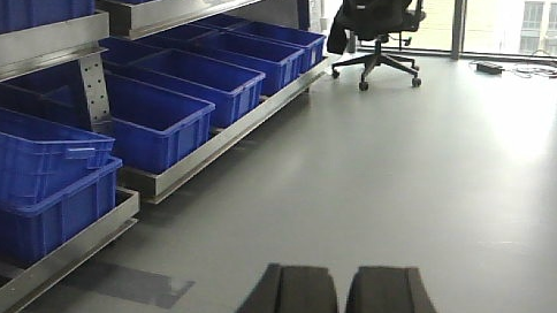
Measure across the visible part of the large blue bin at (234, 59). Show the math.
True span: about 55.0 cm
Edges: (195, 50), (298, 74)
Apparent span = sqrt((298 - 195)^2 + (74 - 50)^2) = 106 px
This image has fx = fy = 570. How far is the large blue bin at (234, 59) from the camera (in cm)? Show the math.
Depth = focal length * true span / apparent span = 570 * 55.0 / 106 = 295.8 cm
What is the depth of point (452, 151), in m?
2.686
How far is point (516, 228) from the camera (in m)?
2.036
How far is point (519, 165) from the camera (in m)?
2.534
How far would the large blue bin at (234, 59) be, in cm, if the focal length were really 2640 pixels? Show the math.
Depth = focal length * true span / apparent span = 2640 * 55.0 / 106 = 1369.8 cm
